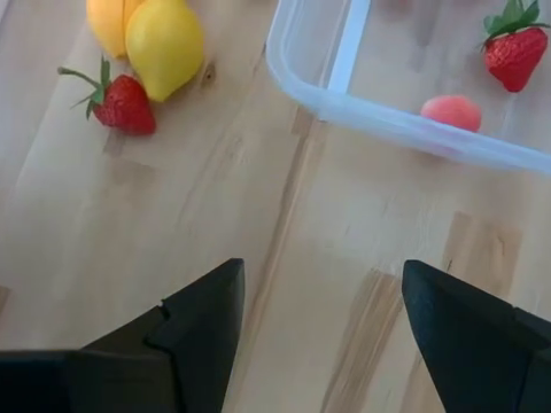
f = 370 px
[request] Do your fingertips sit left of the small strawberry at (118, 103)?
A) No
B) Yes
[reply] A
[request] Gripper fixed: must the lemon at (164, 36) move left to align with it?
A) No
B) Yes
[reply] A
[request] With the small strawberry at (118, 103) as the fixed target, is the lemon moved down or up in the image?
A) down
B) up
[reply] A
